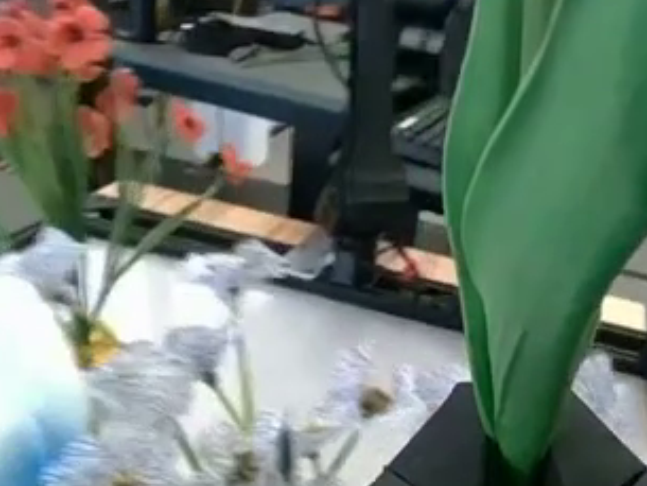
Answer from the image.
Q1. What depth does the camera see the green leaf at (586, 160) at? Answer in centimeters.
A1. The green leaf at (586, 160) sits about 6.7 centimeters away.

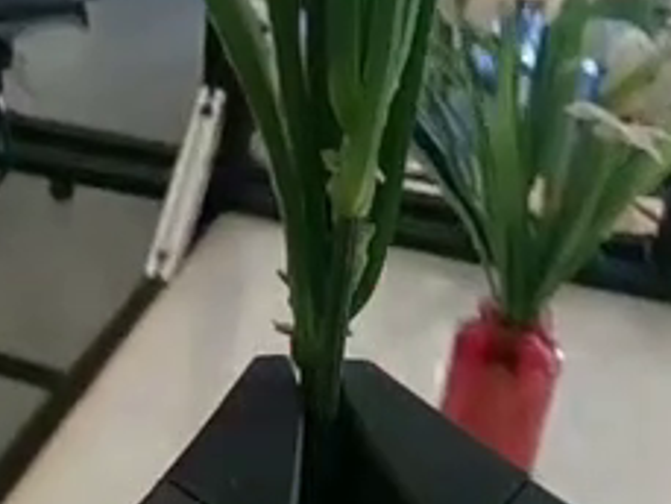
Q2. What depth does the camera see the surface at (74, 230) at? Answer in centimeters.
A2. The surface at (74, 230) sits about 226.9 centimeters away.

